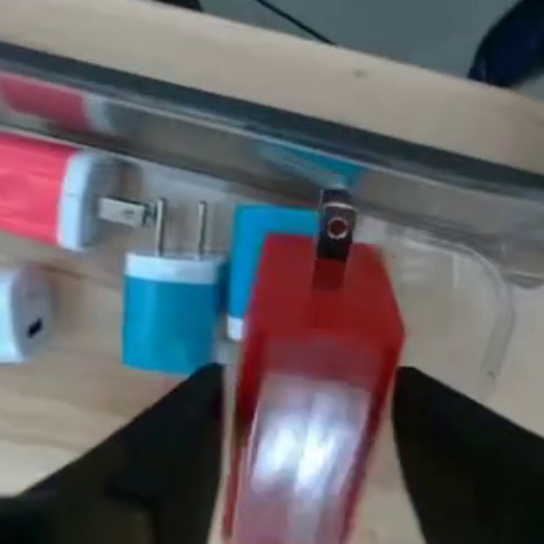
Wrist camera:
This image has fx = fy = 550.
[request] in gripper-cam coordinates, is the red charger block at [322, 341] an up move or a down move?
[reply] up
